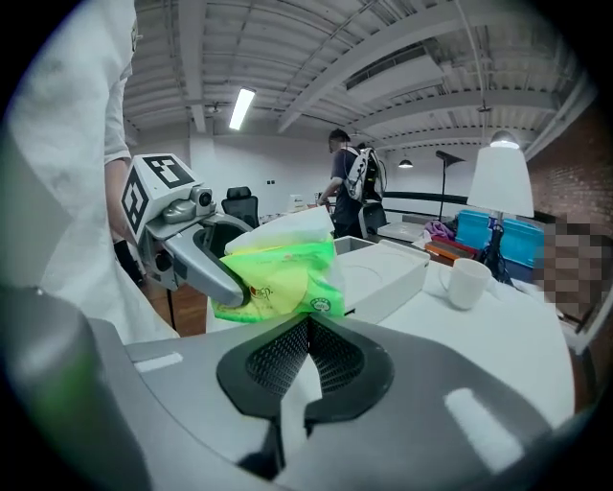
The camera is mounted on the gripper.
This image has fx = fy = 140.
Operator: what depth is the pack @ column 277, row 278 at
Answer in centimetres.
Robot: 11.0 cm.
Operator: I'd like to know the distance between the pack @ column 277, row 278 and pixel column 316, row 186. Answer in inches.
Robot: 176.5 in.
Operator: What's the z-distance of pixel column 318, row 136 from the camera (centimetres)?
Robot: 394.2 cm.
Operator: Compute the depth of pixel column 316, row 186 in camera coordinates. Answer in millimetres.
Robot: 4236 mm.
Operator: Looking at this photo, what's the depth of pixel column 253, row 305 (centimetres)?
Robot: 11.9 cm.
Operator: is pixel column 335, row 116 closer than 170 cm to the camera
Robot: No.
